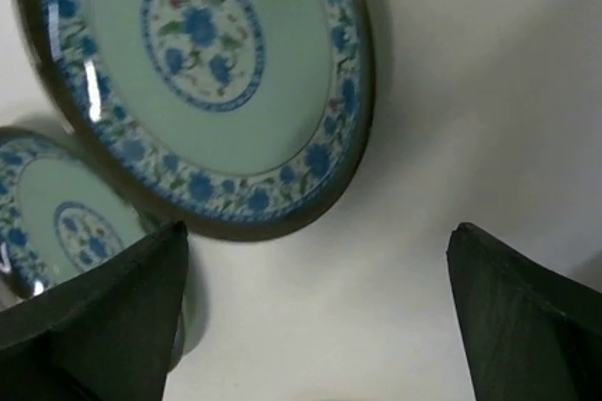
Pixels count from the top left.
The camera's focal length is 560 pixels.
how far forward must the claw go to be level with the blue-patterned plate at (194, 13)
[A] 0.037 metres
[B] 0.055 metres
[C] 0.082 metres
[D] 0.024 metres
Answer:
[C]
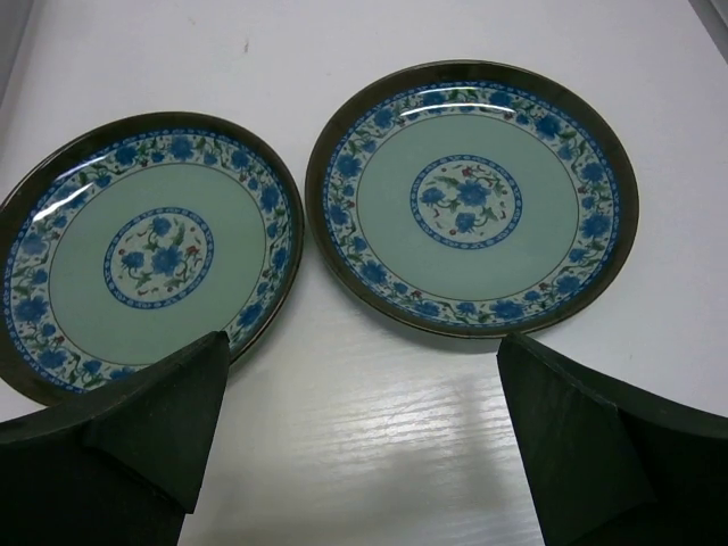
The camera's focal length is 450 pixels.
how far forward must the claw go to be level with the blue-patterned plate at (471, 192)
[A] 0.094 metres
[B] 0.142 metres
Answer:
[A]
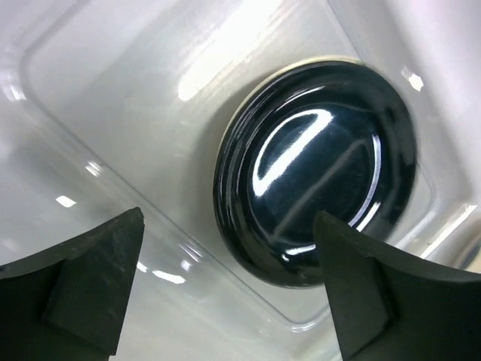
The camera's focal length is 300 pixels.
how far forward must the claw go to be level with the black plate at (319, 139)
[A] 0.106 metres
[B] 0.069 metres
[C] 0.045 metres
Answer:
[B]
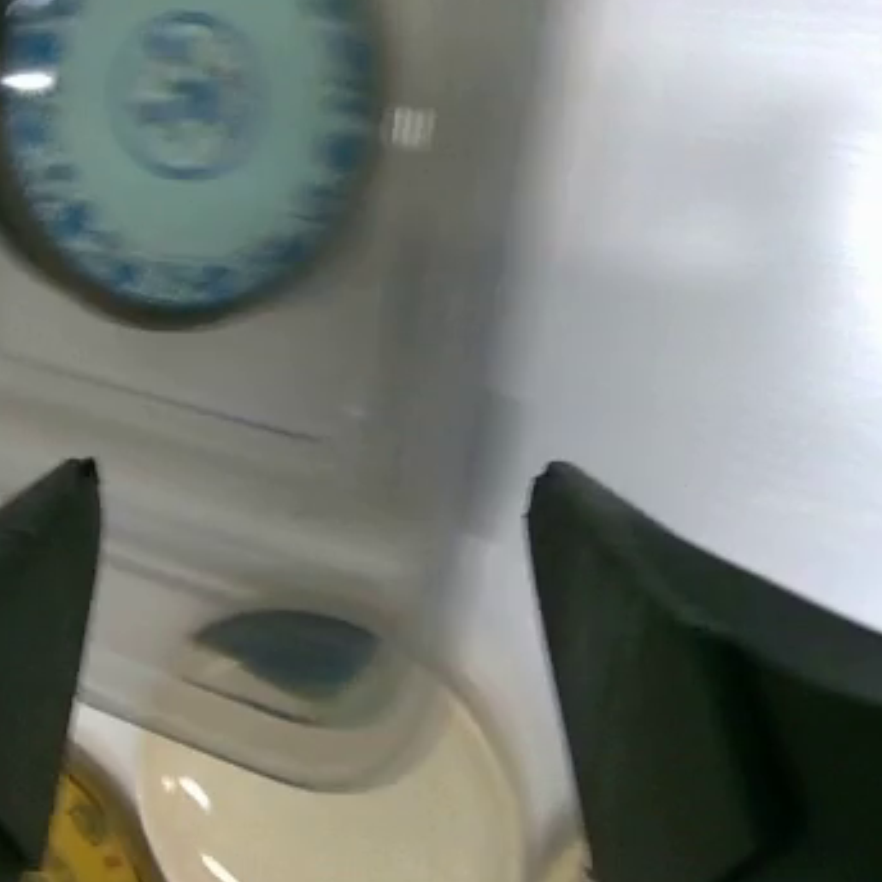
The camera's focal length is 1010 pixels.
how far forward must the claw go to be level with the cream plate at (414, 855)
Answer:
0.013 metres
